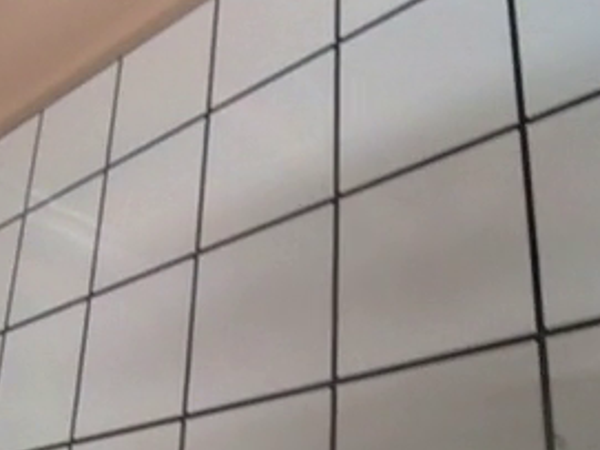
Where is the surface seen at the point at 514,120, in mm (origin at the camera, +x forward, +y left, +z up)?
(406, -93, 44)

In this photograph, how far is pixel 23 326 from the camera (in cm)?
60.4

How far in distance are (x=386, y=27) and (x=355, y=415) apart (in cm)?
21.1

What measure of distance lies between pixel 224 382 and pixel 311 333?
5.8cm

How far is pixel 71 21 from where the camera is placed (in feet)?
2.26

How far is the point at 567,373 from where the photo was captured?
13.31 inches

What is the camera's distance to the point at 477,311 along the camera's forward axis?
0.38 m

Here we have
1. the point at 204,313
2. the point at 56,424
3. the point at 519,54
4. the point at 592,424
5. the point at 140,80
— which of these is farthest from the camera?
the point at 140,80

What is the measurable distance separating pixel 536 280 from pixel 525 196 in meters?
0.04

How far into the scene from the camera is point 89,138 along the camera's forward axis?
64.8 centimetres

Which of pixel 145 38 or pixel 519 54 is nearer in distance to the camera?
pixel 519 54

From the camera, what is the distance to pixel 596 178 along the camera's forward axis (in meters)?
0.37

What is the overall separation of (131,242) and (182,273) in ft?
0.21

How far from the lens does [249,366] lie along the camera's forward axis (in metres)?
0.45

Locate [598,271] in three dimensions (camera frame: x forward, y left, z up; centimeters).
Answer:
(34.9, -11.3, -1.9)

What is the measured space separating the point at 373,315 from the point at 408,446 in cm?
6.7

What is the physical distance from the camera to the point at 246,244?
0.49m

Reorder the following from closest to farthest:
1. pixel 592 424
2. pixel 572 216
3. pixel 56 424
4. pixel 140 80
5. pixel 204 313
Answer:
pixel 592 424 → pixel 572 216 → pixel 204 313 → pixel 56 424 → pixel 140 80

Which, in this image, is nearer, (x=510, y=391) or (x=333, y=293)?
(x=510, y=391)

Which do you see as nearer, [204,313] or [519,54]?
[519,54]

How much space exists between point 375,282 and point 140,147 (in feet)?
0.80

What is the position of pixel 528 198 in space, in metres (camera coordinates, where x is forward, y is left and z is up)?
(0.384, -0.094, 0.010)

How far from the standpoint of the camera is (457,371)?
1.209 feet
